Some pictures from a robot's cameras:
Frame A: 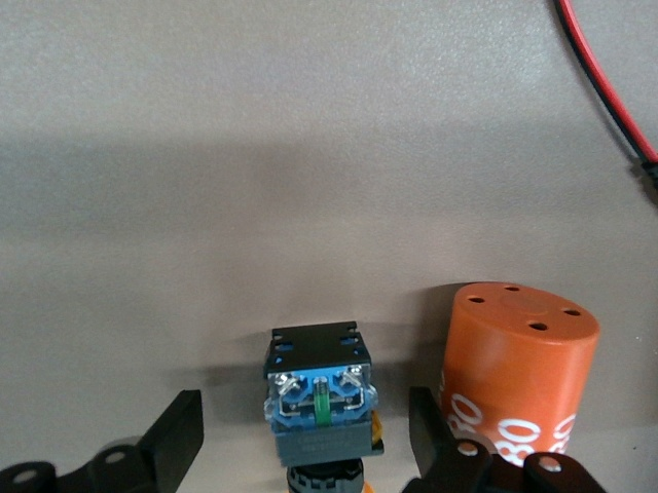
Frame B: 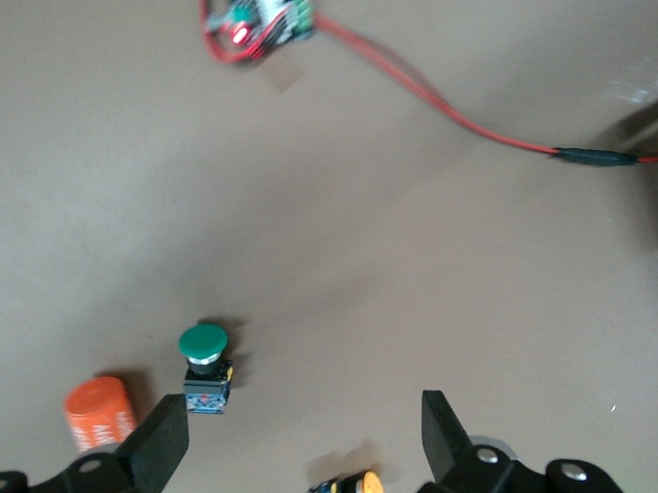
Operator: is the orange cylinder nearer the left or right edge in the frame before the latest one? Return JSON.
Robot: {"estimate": "right"}
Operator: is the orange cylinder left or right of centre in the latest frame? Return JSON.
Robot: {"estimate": "left"}
